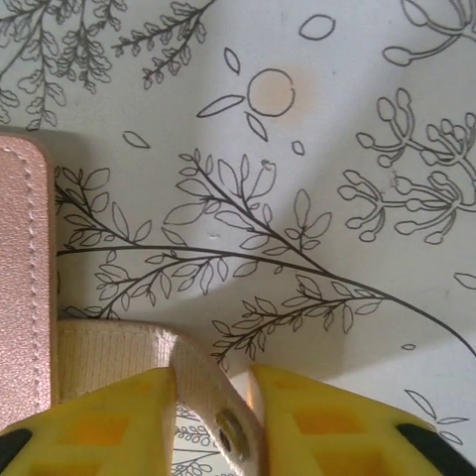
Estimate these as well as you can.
Relative to the gripper, the snap strap at pixel (x=111, y=358) is on the left.
